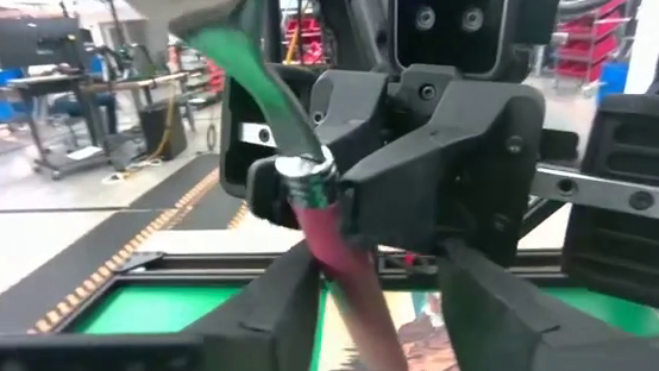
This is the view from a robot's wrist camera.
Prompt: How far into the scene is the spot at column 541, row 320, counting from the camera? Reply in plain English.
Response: I'd say 6.1 centimetres.

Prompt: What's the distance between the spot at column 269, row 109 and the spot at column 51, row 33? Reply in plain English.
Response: That's roughly 468.0 centimetres.

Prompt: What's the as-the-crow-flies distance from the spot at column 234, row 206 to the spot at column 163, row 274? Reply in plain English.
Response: About 239.8 centimetres, straight-line.

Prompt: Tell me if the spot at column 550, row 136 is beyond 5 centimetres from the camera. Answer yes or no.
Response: yes

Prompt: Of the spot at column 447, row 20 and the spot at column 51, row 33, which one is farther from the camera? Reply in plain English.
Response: That's the spot at column 51, row 33.

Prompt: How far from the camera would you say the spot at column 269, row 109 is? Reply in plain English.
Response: The depth is 7.6 centimetres.

